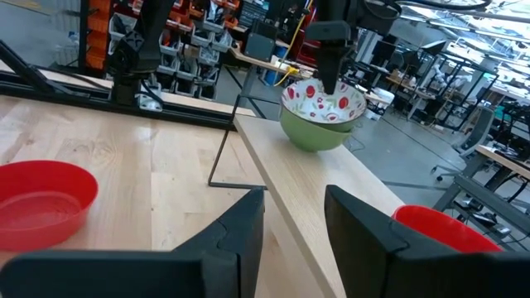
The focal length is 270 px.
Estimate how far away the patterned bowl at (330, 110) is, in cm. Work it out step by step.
True size ~ 11.5 cm
Edge pixels: (289, 86), (358, 115)
Size in pixels = sqrt((358 - 289)**2 + (115 - 86)**2) = 75 px
Depth = focal length * true size / size in pixels = 270 * 11.5 / 75 = 41.4 cm
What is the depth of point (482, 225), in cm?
204.6
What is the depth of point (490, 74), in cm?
440.9
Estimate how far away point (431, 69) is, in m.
4.765
